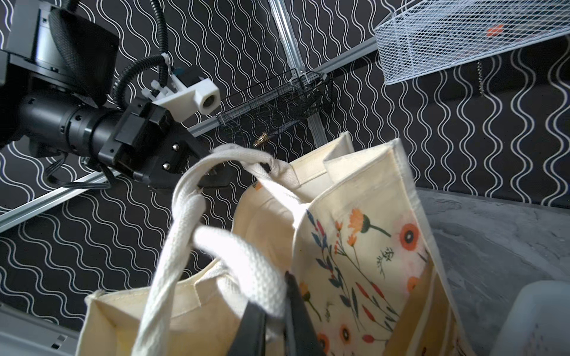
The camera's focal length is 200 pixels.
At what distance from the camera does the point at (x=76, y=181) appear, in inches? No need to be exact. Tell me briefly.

Looks like 19 inches.

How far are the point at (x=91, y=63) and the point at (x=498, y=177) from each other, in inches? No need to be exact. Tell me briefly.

Just about 29 inches.

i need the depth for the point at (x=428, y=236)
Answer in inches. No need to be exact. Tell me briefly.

Roughly 7 inches.

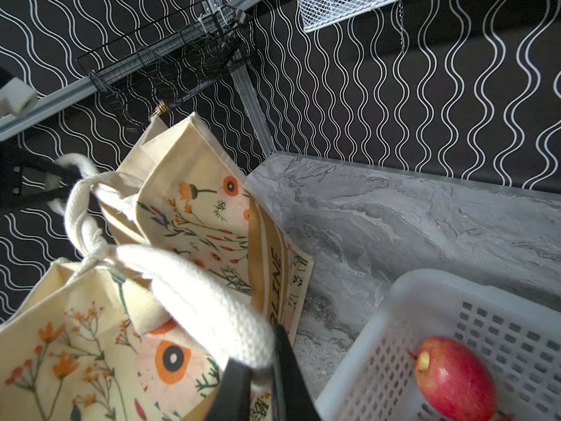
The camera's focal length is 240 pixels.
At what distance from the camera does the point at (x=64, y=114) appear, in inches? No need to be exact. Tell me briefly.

Looks like 19 inches.

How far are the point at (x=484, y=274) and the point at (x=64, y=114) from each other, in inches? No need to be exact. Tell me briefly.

Just about 32 inches.

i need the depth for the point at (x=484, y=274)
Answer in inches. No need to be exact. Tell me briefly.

Roughly 13 inches.

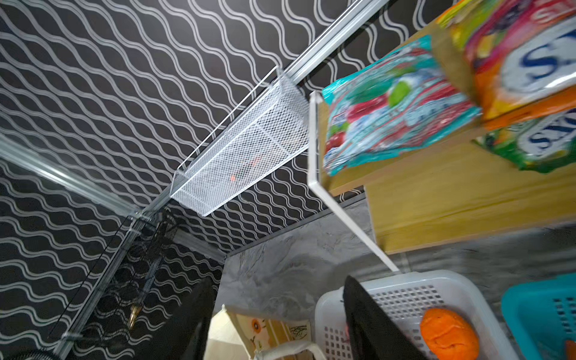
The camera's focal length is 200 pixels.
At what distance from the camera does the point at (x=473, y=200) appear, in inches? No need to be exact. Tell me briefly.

Looks like 11 inches.

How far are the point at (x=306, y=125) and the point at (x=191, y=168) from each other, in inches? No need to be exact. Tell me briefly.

Just about 14 inches.

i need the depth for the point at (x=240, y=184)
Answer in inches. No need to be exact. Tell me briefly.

Roughly 18 inches.

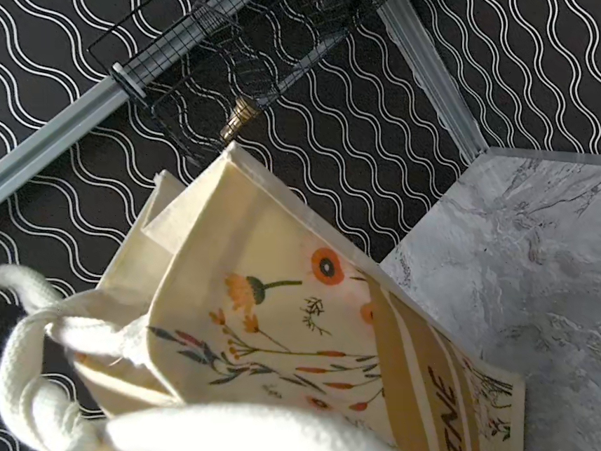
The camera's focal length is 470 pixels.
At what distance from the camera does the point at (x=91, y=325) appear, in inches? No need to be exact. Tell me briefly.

Looks like 12 inches.

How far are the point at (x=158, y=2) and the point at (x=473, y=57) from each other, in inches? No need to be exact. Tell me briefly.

Just about 17 inches.

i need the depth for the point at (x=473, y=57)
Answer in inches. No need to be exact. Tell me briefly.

Roughly 26 inches.

